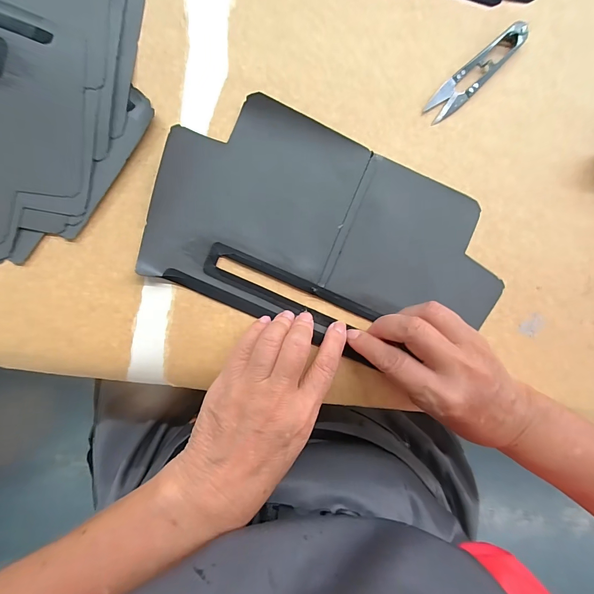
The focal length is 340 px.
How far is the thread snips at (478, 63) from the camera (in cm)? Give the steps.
Endpoints: (424, 114), (525, 22)
Actual size ~ 11.2 cm
Size in the image = sqrt((525 - 424)**2 + (114 - 22)**2) = 137 px
Depth = focal length * actual size / size in the image = 340 * 11.2 / 137 = 27.8 cm
